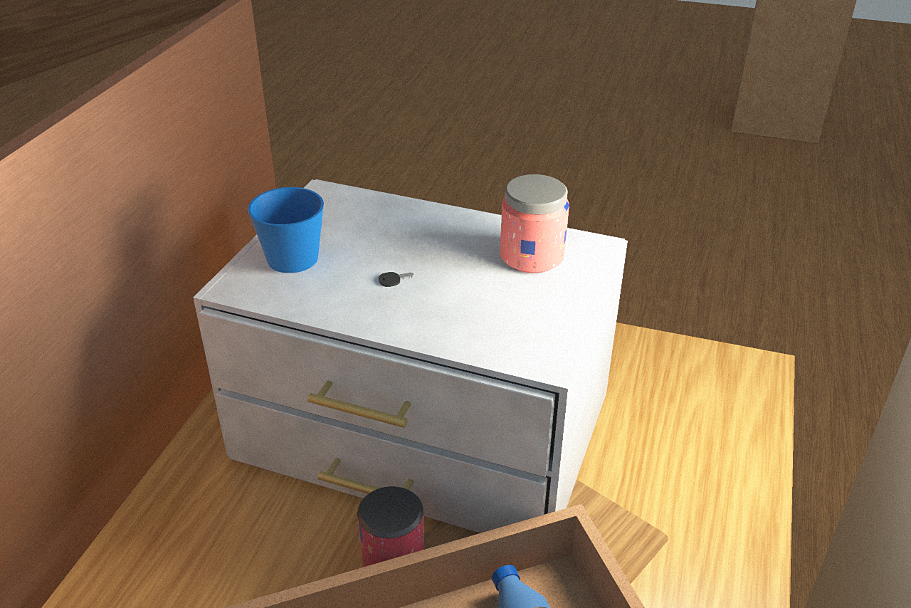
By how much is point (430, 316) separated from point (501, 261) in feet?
0.462

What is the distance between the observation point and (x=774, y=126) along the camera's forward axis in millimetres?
3541

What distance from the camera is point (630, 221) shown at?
10.076 ft

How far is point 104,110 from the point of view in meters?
1.066

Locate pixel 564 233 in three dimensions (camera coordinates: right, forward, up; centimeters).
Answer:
(13.1, 109.4, 8.4)

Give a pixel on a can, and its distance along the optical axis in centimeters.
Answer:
[390, 525], 99.9 centimeters

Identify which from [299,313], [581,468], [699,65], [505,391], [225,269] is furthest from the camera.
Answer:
[699,65]

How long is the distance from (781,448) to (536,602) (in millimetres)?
464

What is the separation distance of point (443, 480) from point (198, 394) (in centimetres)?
50.6

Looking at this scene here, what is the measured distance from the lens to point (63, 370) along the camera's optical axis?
108.1 cm

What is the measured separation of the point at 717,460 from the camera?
4.024 ft

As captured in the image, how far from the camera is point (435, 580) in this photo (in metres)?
1.033

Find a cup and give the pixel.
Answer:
(289, 239)

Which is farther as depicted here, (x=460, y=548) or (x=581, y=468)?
(x=581, y=468)

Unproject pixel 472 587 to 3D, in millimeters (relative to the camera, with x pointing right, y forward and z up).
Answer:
(20, 1060, -331)

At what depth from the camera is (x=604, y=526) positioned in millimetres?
1136

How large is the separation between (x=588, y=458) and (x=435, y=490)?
0.243 meters

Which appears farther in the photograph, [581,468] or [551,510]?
[581,468]

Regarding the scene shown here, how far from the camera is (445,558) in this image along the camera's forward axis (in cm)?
101.5
